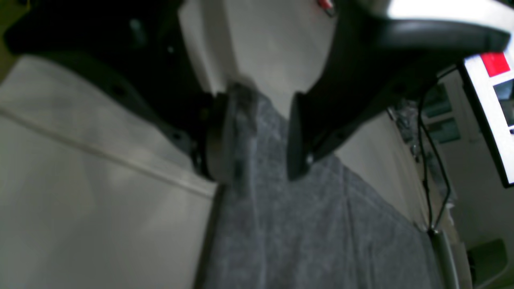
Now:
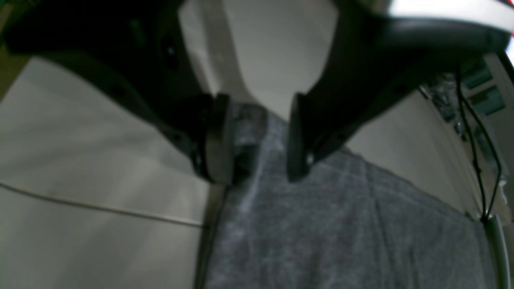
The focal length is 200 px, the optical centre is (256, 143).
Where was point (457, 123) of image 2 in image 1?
[413, 146]
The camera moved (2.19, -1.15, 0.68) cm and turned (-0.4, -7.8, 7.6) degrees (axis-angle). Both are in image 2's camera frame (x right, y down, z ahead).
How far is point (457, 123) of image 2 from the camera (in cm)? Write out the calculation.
Match in image 1: (413, 146)
Lens distortion: too large to triangulate
Depth: about 60.0 cm
